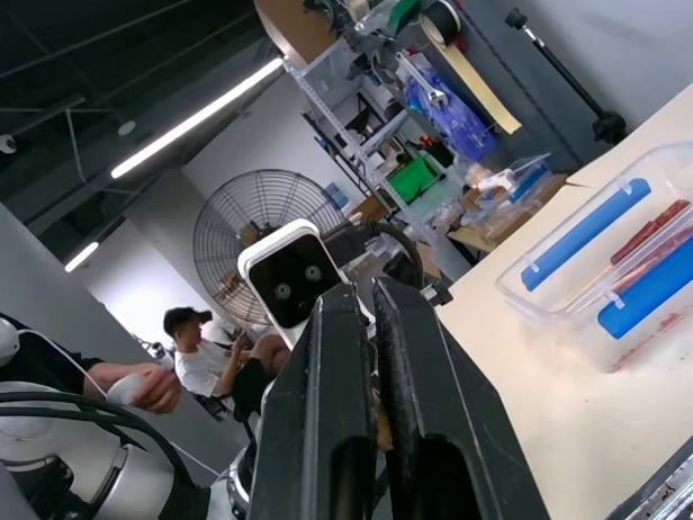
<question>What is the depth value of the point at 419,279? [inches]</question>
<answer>9.8 inches.</answer>
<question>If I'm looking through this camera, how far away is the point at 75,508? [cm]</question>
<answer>28.1 centimetres.</answer>
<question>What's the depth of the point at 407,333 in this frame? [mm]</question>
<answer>72 millimetres.</answer>
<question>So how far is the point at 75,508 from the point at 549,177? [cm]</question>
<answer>117.2 centimetres.</answer>
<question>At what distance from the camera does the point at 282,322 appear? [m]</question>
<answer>0.231 metres.</answer>
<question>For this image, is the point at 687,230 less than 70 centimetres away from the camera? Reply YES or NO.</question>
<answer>YES.</answer>
